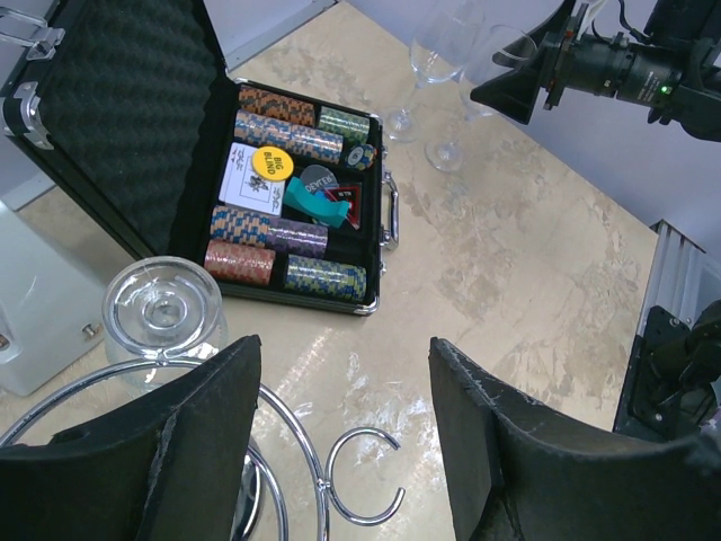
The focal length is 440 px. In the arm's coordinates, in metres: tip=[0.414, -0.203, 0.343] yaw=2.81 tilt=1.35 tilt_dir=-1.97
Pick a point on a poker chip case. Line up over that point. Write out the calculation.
Poker chip case: at (118, 100)
Going straight down, the gripper lands at: (260, 453)
Offset right in the picture ≈ -0.154 m
Offset up in the picture ≈ 0.242 m
Picture right, in the arm's axes = (cos(yaw), sin(yaw)) = (cos(2.81), sin(2.81)) = (-0.946, 0.326)
Picture up, in the arm's axes = (-sin(yaw), cos(yaw)) = (-0.326, -0.946)
Move = offset right × picture right + offset up × picture up = -0.154 × (-0.946, 0.326) + 0.242 × (-0.326, -0.946) = (0.067, -0.279) m
Target = tip + move = (0.414, -0.203) + (0.067, -0.279) = (0.481, -0.482) m
Distance to move = √(0.067² + (-0.279)²) = 0.287 m
Lined up already (within 0.02 m)? 0.287 ≥ 0.02, so no
